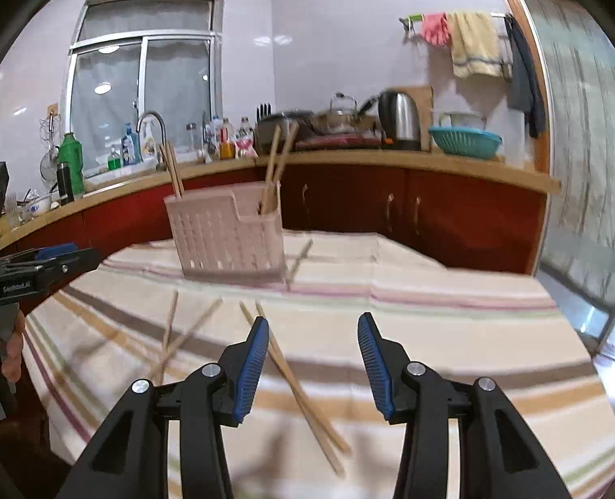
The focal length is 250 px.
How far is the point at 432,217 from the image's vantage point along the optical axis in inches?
22.91

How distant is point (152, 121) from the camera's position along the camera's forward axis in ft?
3.745

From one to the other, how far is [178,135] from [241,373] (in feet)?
5.735

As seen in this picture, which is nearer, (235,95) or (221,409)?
(221,409)

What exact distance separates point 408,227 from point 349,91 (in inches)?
40.23

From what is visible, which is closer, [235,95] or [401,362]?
[401,362]

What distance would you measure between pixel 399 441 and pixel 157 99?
6.252ft

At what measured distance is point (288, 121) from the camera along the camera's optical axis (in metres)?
1.080

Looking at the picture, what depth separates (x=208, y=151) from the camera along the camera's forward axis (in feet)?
4.284

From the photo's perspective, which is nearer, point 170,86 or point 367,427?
point 367,427

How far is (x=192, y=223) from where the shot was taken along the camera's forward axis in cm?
34.7

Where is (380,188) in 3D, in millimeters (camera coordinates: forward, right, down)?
(667, 206, -175)

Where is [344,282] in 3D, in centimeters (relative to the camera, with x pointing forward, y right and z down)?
(35.9, 5.4, 4.9)

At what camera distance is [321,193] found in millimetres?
846

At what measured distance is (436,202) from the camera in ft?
1.841

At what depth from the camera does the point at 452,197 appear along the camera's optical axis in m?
0.523

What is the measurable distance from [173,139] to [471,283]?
5.685 ft

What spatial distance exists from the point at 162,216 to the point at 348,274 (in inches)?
30.88

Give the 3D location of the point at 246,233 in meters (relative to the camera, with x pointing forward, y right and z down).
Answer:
(0.341, -0.085, -0.023)

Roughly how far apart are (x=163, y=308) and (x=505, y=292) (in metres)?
0.526

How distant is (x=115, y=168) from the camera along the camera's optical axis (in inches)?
40.78

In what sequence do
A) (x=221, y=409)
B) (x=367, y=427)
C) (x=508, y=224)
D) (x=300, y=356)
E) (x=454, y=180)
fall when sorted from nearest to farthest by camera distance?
1. (x=221, y=409)
2. (x=367, y=427)
3. (x=300, y=356)
4. (x=508, y=224)
5. (x=454, y=180)

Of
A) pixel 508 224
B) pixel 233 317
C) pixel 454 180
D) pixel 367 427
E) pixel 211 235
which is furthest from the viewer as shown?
pixel 454 180
